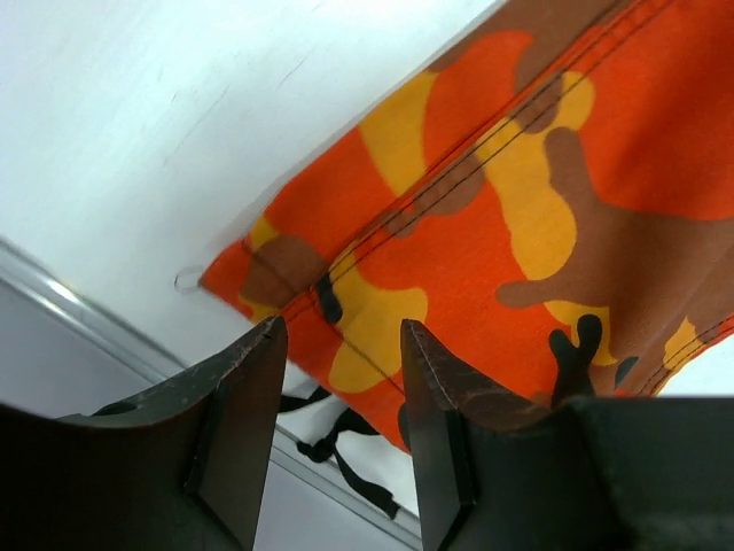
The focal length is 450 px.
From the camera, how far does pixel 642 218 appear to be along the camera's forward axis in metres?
0.168

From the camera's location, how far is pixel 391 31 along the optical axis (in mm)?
149

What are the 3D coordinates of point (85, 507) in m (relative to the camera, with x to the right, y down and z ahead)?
(-0.031, 0.026, 0.051)

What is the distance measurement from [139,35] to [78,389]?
16.9cm

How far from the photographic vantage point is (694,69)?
149 millimetres

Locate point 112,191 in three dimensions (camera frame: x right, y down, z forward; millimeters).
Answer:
(-93, -34, 170)

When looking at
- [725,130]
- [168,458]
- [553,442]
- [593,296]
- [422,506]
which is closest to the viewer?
[553,442]

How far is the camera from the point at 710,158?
0.487 ft

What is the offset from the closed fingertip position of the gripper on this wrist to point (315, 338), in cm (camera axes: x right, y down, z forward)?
(-1.2, 0.7, 3.4)

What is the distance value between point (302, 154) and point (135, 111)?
0.060m

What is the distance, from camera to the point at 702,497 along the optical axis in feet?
0.098

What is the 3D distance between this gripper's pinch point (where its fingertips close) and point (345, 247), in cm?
4.3

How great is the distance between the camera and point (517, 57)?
15.1 cm

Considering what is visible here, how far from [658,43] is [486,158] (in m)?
0.065

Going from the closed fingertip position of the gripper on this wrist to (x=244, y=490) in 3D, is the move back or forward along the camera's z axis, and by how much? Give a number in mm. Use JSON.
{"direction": "back", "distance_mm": 46}

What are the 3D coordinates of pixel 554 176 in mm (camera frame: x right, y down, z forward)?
(74, -39, 168)

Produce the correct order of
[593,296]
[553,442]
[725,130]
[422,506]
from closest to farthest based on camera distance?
1. [553,442]
2. [422,506]
3. [725,130]
4. [593,296]

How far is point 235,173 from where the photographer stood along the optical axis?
0.554 ft

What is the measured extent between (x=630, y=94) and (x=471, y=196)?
6.3cm

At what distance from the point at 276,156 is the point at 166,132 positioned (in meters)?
0.040

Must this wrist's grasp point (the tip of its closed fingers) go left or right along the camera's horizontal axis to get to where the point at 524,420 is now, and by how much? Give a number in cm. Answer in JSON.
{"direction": "right", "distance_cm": 3.0}

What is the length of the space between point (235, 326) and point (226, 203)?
5.8 centimetres

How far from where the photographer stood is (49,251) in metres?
0.181

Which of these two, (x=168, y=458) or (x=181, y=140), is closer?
(x=168, y=458)

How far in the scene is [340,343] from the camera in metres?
0.186

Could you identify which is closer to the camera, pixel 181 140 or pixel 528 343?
pixel 181 140
